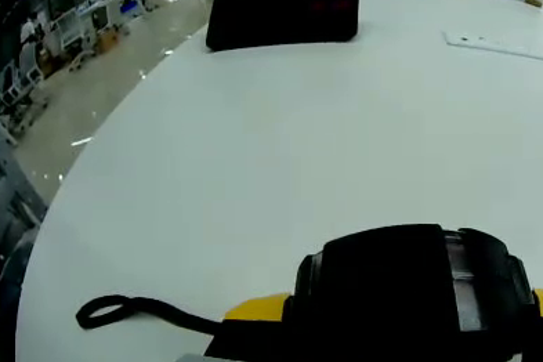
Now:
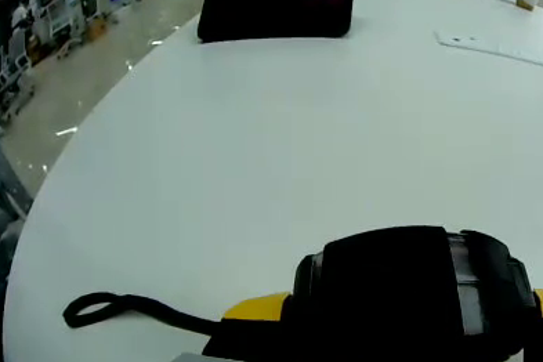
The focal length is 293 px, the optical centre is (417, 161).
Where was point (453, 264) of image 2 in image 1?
[450, 261]
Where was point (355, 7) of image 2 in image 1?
[361, 10]
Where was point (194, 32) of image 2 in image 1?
[202, 41]
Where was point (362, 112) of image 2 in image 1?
[370, 114]
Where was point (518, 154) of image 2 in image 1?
[528, 151]
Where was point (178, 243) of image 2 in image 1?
[188, 247]
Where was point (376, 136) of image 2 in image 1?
[384, 137]
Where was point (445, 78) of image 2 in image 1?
[454, 77]
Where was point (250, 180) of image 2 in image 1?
[259, 184]
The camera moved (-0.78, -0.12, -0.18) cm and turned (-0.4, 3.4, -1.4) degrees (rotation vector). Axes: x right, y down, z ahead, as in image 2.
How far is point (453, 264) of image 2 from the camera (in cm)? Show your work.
Same point in image 1: (450, 261)
Lens distortion: too large to triangulate
Depth by eye ≈ 7.6 cm
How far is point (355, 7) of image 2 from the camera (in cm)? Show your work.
Same point in image 1: (361, 10)
Lens distortion: too large to triangulate
Depth by eye ≈ 49.8 cm
